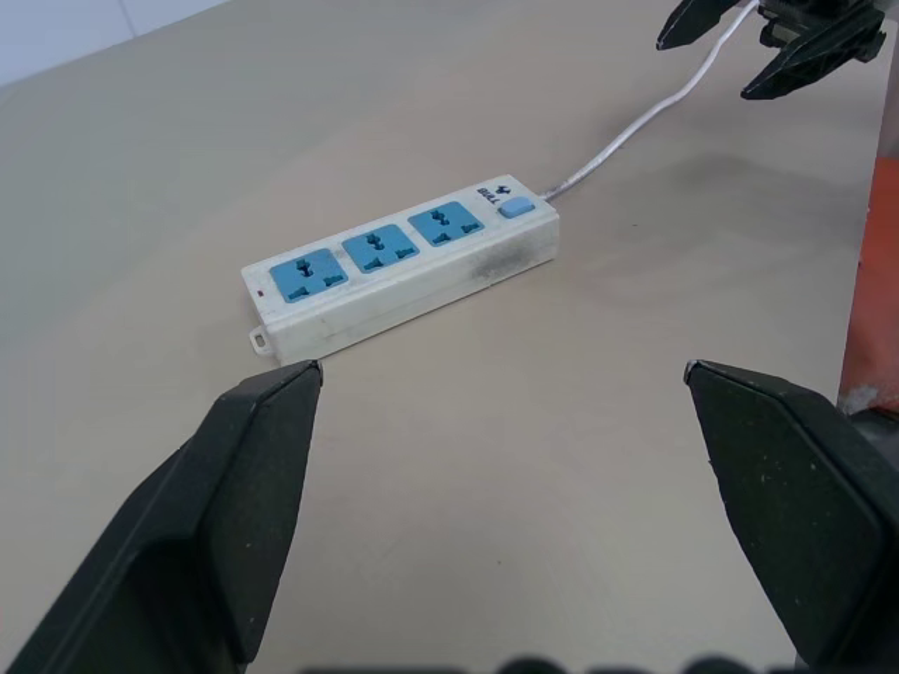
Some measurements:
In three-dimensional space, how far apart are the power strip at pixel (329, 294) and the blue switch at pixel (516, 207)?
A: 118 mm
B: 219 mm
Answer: A
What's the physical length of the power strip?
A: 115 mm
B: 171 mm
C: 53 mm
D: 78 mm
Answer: B
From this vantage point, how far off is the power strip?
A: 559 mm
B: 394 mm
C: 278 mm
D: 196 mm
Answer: C
